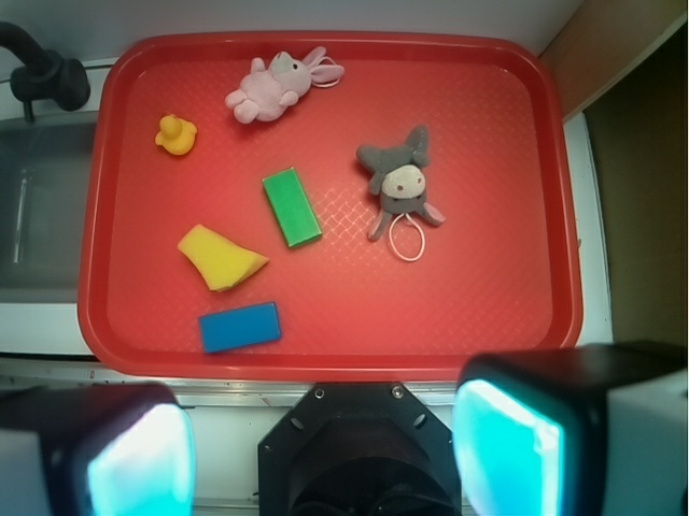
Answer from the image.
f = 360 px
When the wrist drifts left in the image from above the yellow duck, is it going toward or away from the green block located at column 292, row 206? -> away from
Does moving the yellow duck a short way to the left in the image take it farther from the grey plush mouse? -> yes
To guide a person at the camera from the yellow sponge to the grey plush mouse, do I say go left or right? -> right
